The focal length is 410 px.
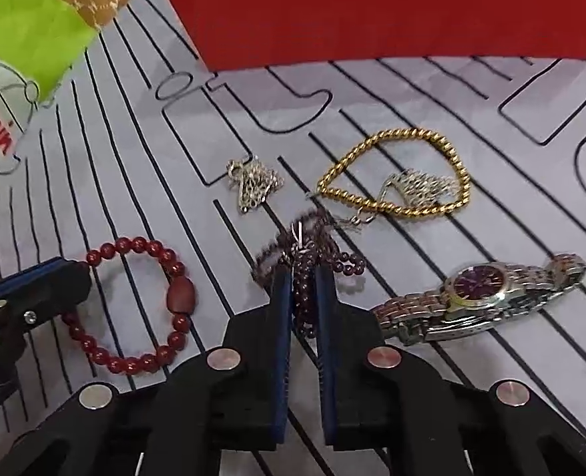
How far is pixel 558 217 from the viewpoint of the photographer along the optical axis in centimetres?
13.8

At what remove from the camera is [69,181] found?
0.766 ft

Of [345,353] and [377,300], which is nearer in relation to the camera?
[345,353]

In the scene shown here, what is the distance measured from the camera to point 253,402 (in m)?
0.073

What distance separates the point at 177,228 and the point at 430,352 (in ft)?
0.409

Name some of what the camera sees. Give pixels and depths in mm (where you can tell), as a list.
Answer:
- gold bracelet (396, 167)
- dark purple bead bracelet (302, 254)
- open red box (403, 9): 167 mm
- silver wristwatch (482, 296): 126 mm

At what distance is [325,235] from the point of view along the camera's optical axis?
16.0cm

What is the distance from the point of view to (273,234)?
6.88 inches

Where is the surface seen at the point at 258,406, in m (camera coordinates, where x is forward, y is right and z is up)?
(0.072, -0.006, -0.031)

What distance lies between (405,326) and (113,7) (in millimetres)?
474

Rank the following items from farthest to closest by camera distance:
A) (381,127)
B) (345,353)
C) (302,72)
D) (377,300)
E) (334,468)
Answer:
(302,72)
(381,127)
(377,300)
(334,468)
(345,353)

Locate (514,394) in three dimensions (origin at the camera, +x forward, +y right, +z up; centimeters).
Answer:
(6.4, 4.0, -3.0)

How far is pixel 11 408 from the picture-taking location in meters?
0.172

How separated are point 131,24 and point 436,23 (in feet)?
0.881

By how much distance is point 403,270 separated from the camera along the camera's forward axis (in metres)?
0.151

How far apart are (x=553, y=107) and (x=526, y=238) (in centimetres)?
6.9

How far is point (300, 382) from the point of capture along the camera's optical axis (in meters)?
0.144

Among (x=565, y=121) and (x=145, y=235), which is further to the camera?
(x=145, y=235)
